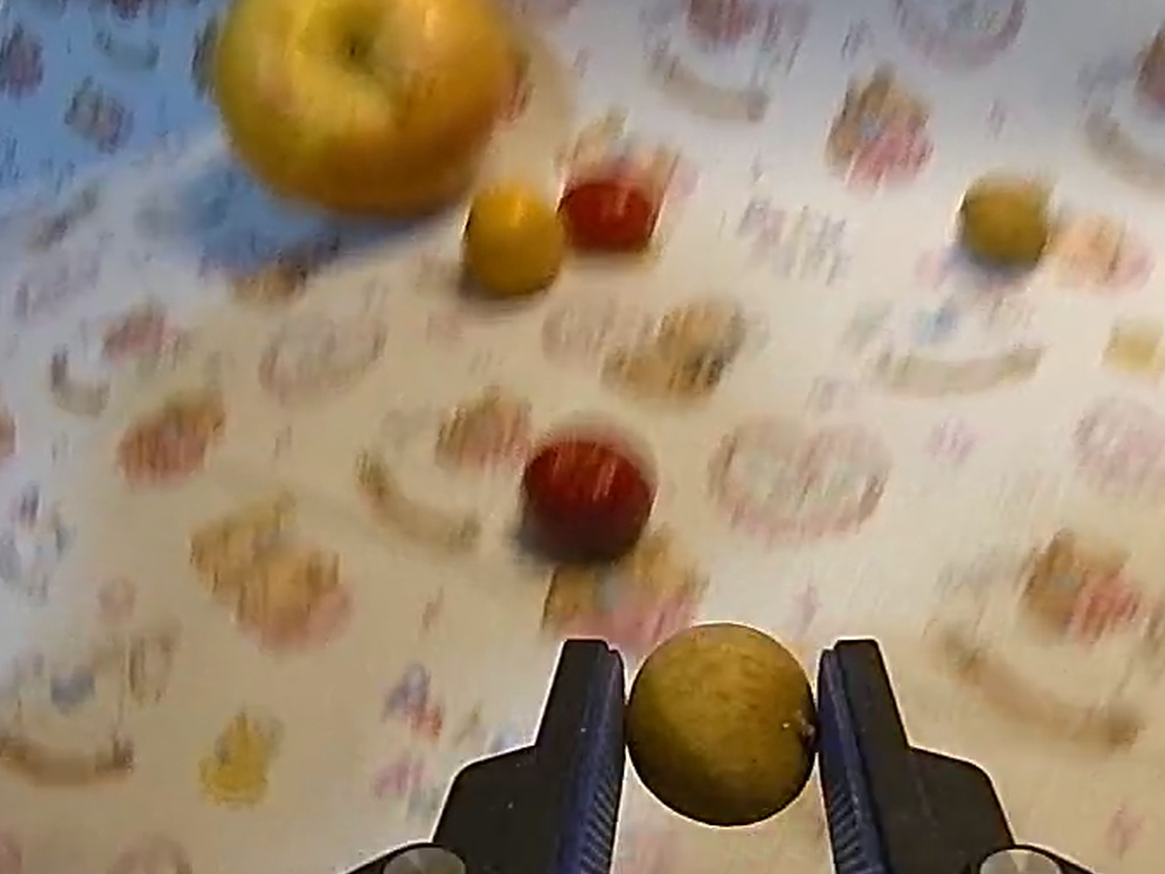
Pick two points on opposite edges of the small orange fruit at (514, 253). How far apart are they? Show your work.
Real span ≈ 3.1 cm
Edges: (514, 179), (514, 299)
Span in the image = 299 - 179 = 120 px
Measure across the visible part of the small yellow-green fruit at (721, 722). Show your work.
Real span ≈ 2.5 cm
Edges: (721, 623), (721, 828)
Span in the image = 828 - 623 = 205 px
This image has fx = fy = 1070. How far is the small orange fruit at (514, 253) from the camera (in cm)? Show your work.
Depth = focal length * real span / span in the image = 1070 * 3.1 / 120 = 27.6 cm
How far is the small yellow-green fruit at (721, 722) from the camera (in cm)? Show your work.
Depth = focal length * real span / span in the image = 1070 * 2.5 / 205 = 13.0 cm
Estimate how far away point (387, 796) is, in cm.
17.1
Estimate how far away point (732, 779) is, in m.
0.118
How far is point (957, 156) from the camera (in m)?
0.293
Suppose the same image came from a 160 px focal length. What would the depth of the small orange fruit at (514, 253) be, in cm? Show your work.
Depth = focal length * real span / span in the image = 160 * 3.1 / 120 = 4.1 cm
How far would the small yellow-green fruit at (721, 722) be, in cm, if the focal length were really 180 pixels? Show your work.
Depth = focal length * real span / span in the image = 180 * 2.5 / 205 = 2.2 cm
